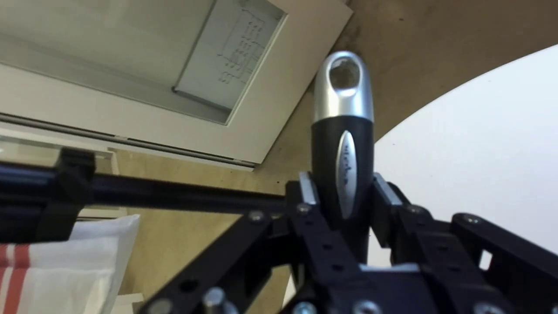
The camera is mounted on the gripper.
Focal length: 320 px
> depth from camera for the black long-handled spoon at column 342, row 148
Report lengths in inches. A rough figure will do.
about 6 in
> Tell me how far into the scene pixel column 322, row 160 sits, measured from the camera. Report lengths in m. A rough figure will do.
about 0.15 m
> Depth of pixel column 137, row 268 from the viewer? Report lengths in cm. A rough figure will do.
about 292 cm
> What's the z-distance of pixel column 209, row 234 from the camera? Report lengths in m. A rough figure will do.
about 2.13 m
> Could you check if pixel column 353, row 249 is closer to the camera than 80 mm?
no
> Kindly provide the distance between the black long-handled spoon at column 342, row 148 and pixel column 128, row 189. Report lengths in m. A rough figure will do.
about 0.22 m
